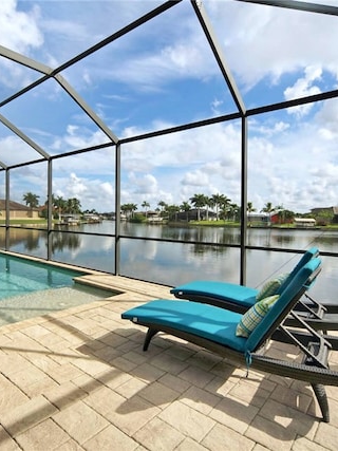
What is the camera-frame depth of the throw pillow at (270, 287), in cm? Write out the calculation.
Opposite edges: (256, 301), (288, 274)
Physical size across the view ~ 39.4 cm
Apparent size = sqrt((288 - 256)**2 + (301 - 274)**2) = 42 px
Focal length ~ 300 px
Depth = focal length * physical size / apparent size = 300 * 39.4 / 42 = 281.4 cm
